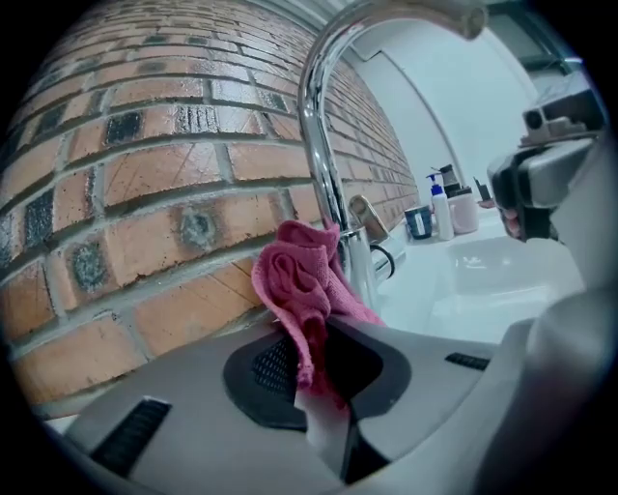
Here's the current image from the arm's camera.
(1) Give a pixel on the pink cloth, and its distance along the optical axis in millimetres. Write can't see it for anything that's not in the picture.
Solution: (x=304, y=280), 97 millimeters
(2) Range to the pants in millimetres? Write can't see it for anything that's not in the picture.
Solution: can't see it
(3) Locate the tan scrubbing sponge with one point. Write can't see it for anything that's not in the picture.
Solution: can't see it
(4) Could you estimate how far the surface at (x=410, y=142) is from the camera in millimetres?
Solution: Around 977 millimeters.
